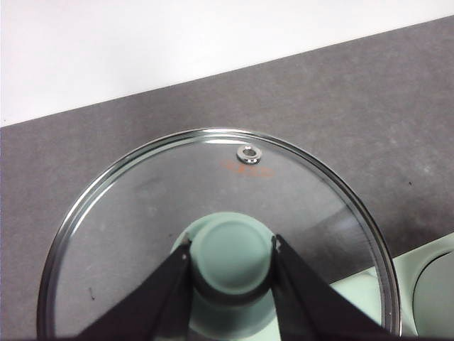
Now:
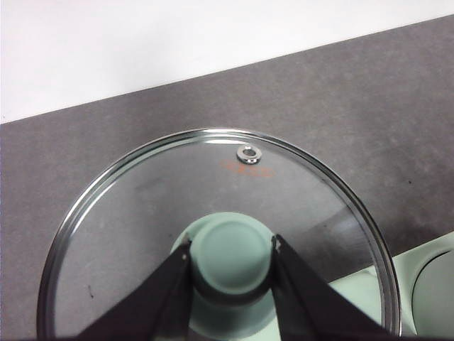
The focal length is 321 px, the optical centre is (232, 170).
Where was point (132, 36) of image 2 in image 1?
[132, 39]
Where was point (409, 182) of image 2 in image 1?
[409, 183]
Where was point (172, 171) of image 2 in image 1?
[171, 173]
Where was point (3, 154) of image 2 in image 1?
[4, 157]
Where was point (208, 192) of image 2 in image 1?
[208, 193]
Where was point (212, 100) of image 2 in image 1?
[212, 102]
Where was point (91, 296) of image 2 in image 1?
[92, 298]
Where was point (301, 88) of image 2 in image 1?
[301, 90]
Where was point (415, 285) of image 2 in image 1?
[416, 286]
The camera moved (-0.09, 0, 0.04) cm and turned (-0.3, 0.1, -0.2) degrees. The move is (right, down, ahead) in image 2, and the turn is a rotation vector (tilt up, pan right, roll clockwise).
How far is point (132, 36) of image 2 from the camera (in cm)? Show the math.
Same point in image 1: (132, 39)
Lens distortion: small
Corrected for the turn = (132, 39) rotated by (0.3, -0.1, 0.2) degrees = (132, 37)
Parallax in y = 37 − 36 = 1 px, too small to triangulate
Estimated depth ≈ 43.1 cm
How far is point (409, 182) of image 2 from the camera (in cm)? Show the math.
Same point in image 1: (409, 183)
Lens distortion: small
Corrected for the turn = (409, 183) rotated by (0.3, -0.1, 0.2) degrees = (408, 182)
Parallax in x = 408 − 409 = -1 px, too small to triangulate
Estimated depth ≈ 47.3 cm
